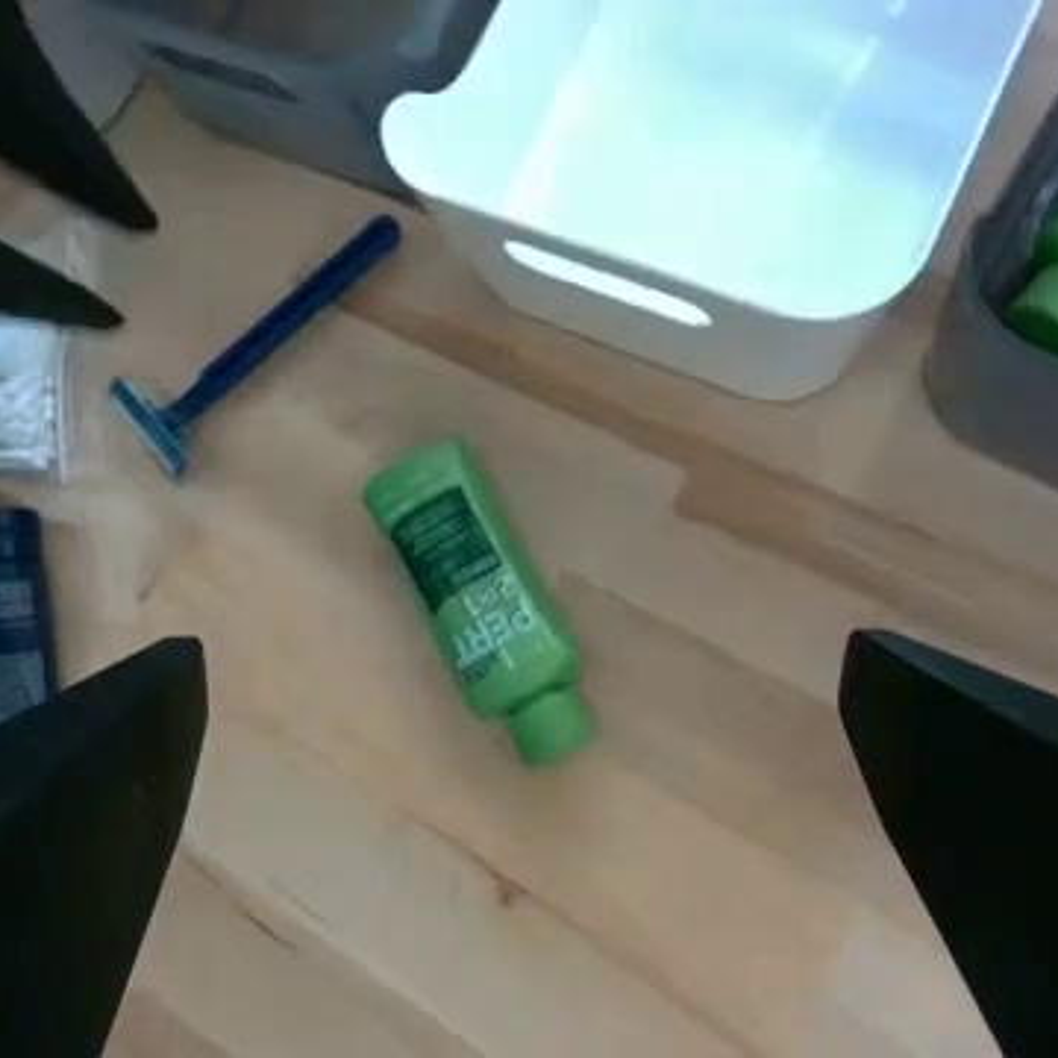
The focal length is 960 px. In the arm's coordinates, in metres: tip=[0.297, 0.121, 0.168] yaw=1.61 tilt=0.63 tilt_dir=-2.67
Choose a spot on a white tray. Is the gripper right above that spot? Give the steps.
White tray: at (756, 148)
Spot straight below the gripper: (675, 706)
Error right in the image ≈ 0.033 m
Error up in the image ≈ 0.176 m
Image right, in the arm's axes = (cos(yaw), sin(yaw)) = (cos(1.61), sin(1.61)) = (-0.039, 0.999)
Image up, in the arm's axes = (-sin(yaw), cos(yaw)) = (-0.999, -0.039)
Move = error right × image right + error up × image up = 0.033 × (-0.039, 0.999) + 0.176 × (-0.999, -0.039) = (-0.177, 0.026) m
New position = tip + move = (0.297, 0.121) + (-0.177, 0.026) = (0.120, 0.147) m
Length of the move = √((-0.177)² + 0.026²) = 0.179 m
Lined up (within 0.02 m)? 0.179 ≥ 0.02, so no
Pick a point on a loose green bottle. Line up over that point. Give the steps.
Loose green bottle: at (477, 598)
Spot straight below the gripper: (675, 706)
Error right in the image ≈ -0.052 m
Error up in the image ≈ 0.030 m
Image right, in the arm's axes = (cos(yaw), sin(yaw)) = (cos(1.61), sin(1.61)) = (-0.039, 0.999)
Image up, in the arm's axes = (-sin(yaw), cos(yaw)) = (-0.999, -0.039)
Move = error right × image right + error up × image up = -0.052 × (-0.039, 0.999) + 0.030 × (-0.999, -0.039) = (-0.028, -0.053) m
New position = tip + move = (0.297, 0.121) + (-0.028, -0.053) = (0.269, 0.068) m
Length of the move = √((-0.028)² + (-0.053)²) = 0.060 m
Lined up before the move (within 0.02 m)? 0.060 ≥ 0.02, so no
